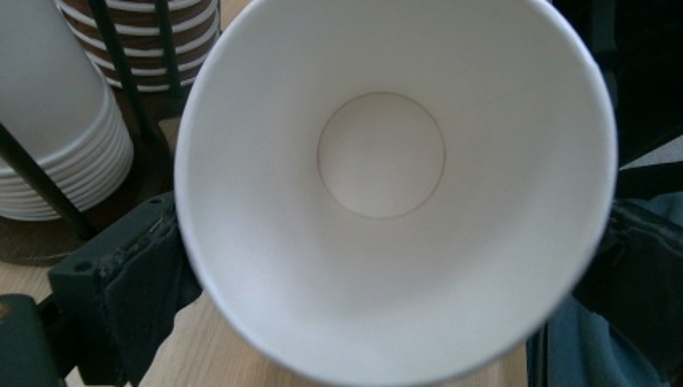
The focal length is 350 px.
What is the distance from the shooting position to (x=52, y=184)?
0.437 ft

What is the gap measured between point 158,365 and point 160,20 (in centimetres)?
17.3

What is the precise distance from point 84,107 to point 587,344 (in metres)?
0.266

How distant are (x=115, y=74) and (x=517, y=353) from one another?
0.297 m

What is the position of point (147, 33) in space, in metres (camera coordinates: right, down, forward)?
(-0.105, -0.087, 0.187)

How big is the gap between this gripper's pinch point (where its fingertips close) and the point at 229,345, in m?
0.120

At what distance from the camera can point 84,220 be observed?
0.536 ft

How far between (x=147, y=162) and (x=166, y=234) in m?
0.155

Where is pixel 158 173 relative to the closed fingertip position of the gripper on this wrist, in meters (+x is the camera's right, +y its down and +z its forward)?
(-0.115, -0.014, 0.089)

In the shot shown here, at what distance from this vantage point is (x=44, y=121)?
0.440 ft

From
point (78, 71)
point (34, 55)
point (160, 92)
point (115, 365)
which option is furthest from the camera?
point (160, 92)

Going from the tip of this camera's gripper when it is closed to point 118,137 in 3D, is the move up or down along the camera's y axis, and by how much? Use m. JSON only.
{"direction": "up", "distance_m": 0.030}

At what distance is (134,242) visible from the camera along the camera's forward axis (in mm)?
64

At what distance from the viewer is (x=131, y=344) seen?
6.4cm

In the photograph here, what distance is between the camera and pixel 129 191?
0.191 m

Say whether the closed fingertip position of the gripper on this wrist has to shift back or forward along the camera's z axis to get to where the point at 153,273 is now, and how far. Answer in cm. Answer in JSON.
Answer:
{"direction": "back", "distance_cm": 4.5}

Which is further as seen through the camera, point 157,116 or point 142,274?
point 157,116

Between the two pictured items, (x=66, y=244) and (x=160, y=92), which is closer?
(x=66, y=244)

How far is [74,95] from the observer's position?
142 millimetres

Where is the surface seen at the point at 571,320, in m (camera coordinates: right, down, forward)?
(0.129, 0.071, 0.195)

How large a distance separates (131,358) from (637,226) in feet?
0.318

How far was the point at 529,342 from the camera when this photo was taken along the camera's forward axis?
0.210 metres

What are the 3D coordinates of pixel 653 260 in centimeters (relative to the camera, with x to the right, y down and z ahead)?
(5.6, 1.2, 6.2)

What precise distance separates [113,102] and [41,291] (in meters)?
0.098

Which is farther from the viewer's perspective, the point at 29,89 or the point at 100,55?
the point at 100,55

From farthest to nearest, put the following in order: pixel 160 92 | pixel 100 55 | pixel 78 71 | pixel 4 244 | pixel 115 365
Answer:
pixel 160 92 → pixel 100 55 → pixel 4 244 → pixel 78 71 → pixel 115 365

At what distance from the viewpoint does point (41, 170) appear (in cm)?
12.6
